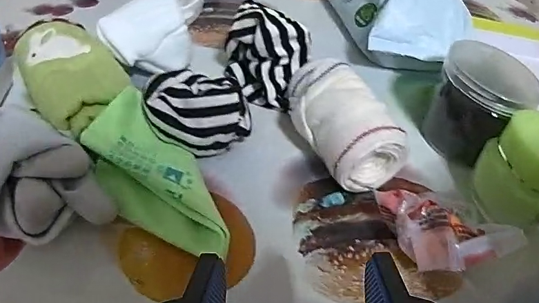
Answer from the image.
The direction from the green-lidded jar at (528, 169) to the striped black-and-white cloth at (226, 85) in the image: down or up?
up
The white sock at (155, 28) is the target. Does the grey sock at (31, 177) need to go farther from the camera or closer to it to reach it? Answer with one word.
farther
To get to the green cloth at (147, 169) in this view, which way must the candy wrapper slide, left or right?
left
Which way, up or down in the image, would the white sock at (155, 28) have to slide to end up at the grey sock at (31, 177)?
down
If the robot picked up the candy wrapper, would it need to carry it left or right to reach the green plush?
left
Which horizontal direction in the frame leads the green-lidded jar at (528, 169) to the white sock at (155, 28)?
left
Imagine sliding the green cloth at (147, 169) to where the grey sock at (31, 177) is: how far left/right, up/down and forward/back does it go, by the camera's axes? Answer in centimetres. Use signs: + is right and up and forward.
(-4.7, -0.3, -2.8)
